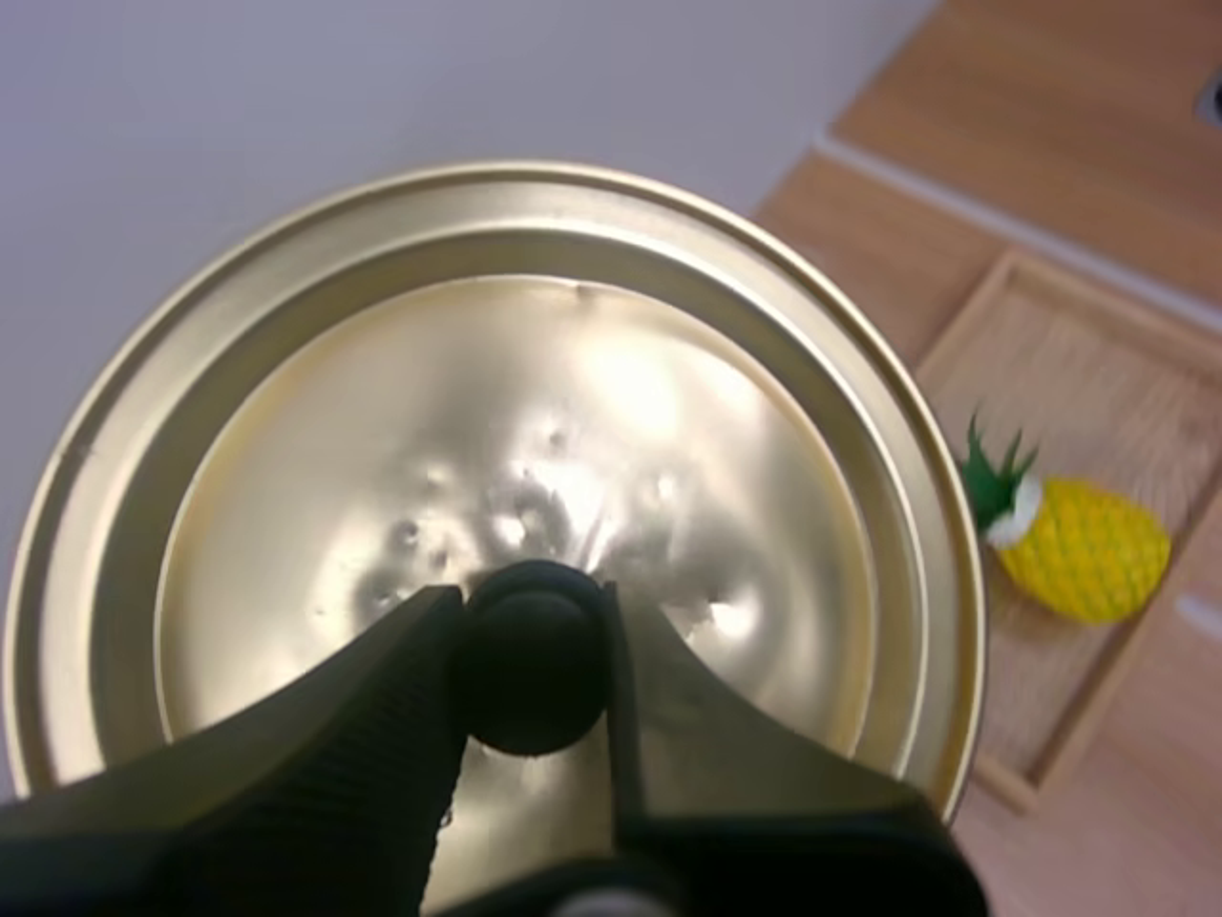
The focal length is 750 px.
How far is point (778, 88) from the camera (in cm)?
43.3
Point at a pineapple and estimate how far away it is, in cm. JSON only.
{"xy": [1079, 549], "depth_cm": 31.9}
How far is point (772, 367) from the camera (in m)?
0.156
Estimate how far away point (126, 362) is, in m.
0.138
